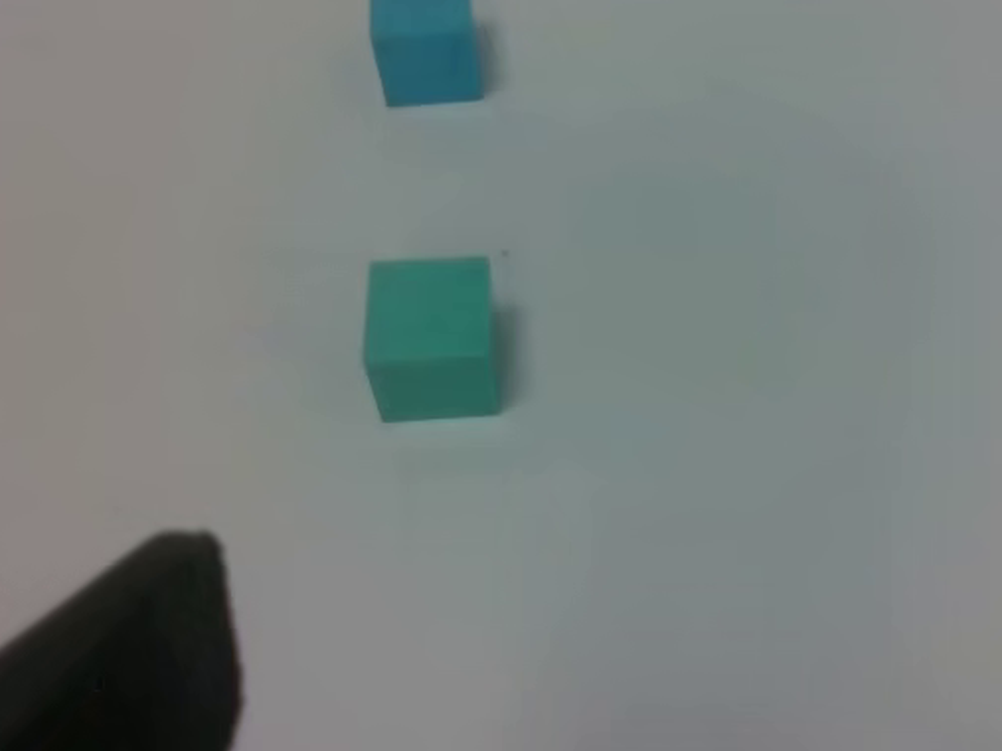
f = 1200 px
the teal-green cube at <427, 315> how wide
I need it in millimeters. 41mm.
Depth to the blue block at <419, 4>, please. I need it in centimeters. 48.2cm.
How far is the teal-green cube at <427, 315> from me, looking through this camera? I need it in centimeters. 38.9cm.
